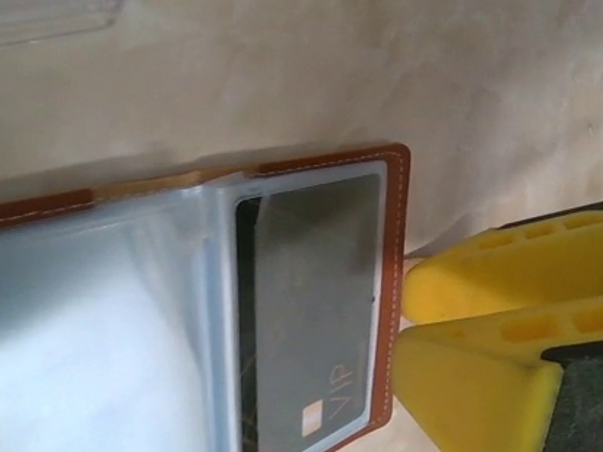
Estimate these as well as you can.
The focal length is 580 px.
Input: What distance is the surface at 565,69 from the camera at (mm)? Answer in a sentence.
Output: The distance from the camera to the surface at 565,69 is 240mm.
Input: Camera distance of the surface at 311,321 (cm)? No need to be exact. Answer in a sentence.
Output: Looking through the camera, the surface at 311,321 is about 17cm away.
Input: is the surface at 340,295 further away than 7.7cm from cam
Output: Yes
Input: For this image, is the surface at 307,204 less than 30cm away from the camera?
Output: Yes
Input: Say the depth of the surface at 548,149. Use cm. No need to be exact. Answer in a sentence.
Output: The surface at 548,149 lies at roughly 25cm from the camera.
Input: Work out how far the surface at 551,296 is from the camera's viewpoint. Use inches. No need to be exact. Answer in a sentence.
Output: In this image, the depth of the surface at 551,296 is roughly 6in.
